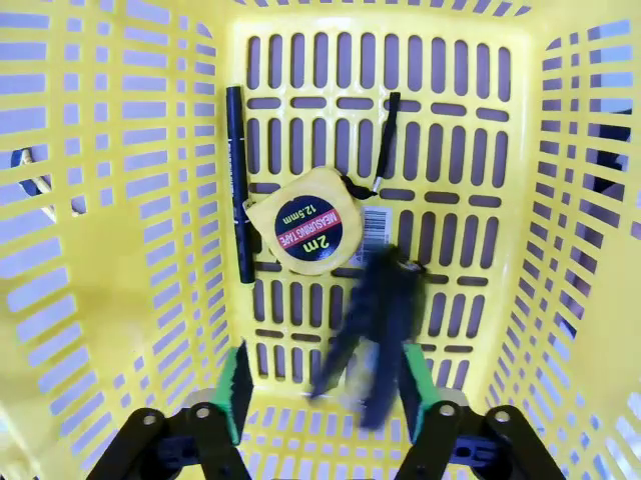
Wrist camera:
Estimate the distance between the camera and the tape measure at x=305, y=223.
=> 20.6 cm
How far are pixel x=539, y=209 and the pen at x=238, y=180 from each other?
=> 18.0 cm
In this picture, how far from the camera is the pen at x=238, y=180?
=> 21.6 cm
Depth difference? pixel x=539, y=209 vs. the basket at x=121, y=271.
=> 4.0 cm
